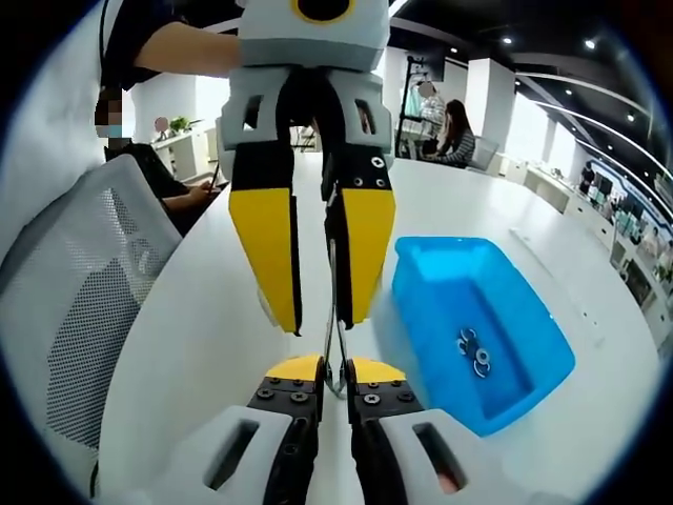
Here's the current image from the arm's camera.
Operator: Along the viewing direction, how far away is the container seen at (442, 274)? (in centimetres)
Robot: 21.3 cm
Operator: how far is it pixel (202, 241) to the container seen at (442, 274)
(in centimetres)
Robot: 29.4 cm
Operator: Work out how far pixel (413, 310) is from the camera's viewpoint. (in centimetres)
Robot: 16.0 cm
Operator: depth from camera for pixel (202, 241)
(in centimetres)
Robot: 25.6 cm
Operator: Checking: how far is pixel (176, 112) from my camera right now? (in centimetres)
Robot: 258.3 cm
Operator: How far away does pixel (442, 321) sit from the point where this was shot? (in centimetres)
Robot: 12.1 cm
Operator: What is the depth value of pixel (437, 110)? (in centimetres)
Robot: 157.7 cm
